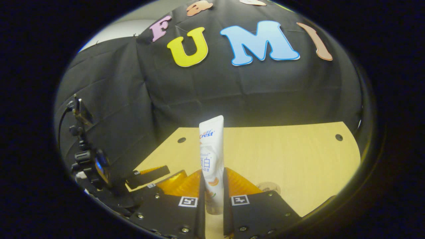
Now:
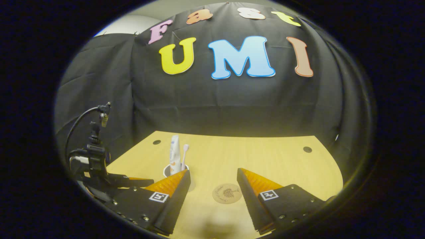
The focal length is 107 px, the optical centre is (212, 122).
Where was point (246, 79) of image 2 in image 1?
[270, 63]
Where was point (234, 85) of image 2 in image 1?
[259, 71]
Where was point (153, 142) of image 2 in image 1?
[178, 141]
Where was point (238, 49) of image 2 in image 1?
[254, 34]
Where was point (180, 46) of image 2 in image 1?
[189, 37]
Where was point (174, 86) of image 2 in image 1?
[192, 78]
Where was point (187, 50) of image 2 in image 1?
[197, 40]
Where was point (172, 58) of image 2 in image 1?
[183, 50]
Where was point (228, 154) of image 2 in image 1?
[263, 147]
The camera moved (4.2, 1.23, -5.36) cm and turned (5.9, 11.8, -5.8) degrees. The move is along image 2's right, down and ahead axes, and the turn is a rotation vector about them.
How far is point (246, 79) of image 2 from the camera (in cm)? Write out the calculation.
Match in image 1: (270, 63)
Lens distortion: too large to triangulate
Estimated depth ~ 56.5 cm
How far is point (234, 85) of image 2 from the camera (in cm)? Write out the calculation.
Match in image 1: (259, 71)
Lens distortion: too large to triangulate
Estimated depth ~ 60.4 cm
